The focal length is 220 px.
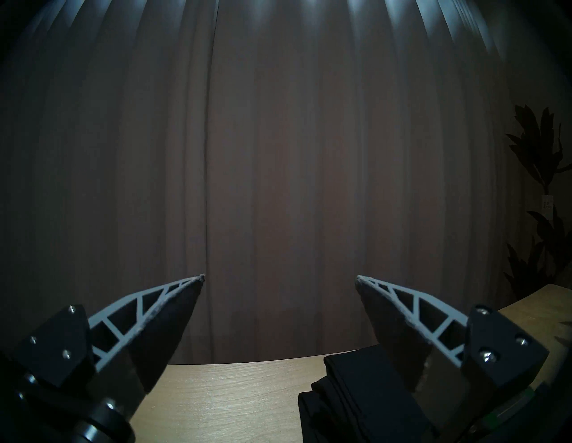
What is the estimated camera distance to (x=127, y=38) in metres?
0.708

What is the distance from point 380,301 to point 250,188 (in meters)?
0.792

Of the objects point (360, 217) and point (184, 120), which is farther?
point (360, 217)

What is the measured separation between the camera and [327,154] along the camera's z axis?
2.910ft

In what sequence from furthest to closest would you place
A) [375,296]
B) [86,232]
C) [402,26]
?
[402,26] > [86,232] > [375,296]

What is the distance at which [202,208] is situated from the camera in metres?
0.801

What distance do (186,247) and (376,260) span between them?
0.789 m

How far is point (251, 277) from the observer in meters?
0.860

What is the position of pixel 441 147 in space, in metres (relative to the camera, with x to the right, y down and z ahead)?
(0.748, -0.344, 0.931)

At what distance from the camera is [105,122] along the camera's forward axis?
0.722 m

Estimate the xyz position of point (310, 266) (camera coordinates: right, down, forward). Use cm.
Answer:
(11.9, 19.1, 90.0)

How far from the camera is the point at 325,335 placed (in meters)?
0.927

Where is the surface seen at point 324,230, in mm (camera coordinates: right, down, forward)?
(175, 42, 901)

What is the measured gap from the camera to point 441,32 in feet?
3.014

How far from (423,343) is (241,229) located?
2.650ft

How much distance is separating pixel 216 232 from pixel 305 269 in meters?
0.389

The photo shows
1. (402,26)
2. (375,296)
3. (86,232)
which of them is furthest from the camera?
(402,26)

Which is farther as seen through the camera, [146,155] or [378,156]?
[378,156]

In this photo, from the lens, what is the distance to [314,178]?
0.886 m

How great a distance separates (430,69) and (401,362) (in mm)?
1362

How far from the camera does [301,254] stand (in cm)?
89.1

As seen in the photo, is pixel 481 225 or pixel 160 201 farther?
pixel 481 225

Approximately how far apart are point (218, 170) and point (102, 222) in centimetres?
48.5
